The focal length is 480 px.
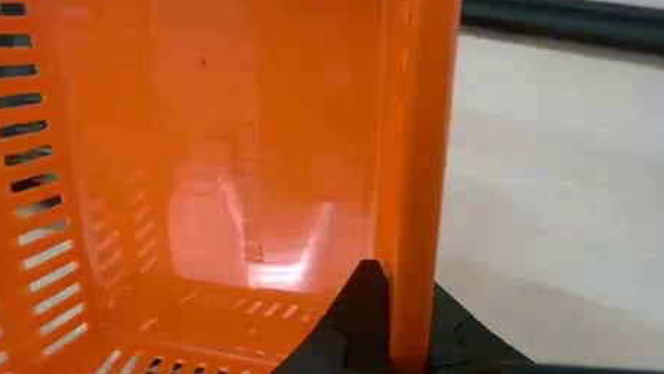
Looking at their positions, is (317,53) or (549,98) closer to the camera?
(317,53)

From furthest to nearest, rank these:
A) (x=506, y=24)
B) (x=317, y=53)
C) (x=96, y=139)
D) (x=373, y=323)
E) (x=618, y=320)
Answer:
(x=506, y=24), (x=618, y=320), (x=96, y=139), (x=317, y=53), (x=373, y=323)

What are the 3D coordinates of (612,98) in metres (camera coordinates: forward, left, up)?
(0.246, -0.146, 0.046)

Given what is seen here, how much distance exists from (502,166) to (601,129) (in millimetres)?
52

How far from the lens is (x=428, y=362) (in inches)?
2.54

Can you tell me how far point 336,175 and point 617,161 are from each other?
17.6 centimetres

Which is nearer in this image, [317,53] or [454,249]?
[317,53]

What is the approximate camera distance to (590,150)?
0.811 feet

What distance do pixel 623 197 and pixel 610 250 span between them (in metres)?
0.028

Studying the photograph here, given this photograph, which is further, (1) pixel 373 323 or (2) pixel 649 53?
(2) pixel 649 53

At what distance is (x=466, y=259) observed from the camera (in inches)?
10.39

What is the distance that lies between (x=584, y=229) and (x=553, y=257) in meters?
0.021

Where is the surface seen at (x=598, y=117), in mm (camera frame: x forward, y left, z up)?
(248, -139, 36)

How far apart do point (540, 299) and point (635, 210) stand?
65mm

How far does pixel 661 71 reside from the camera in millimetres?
240

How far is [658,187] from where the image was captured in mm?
234

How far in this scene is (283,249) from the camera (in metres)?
0.154

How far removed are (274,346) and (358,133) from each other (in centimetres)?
7.1

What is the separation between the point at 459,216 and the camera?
0.268m

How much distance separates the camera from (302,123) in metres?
0.135

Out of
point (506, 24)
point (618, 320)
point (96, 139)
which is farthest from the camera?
point (506, 24)

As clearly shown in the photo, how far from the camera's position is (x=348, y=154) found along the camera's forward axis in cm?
13.8

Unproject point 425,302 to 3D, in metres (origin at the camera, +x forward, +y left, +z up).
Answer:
(0.061, -0.012, -0.015)
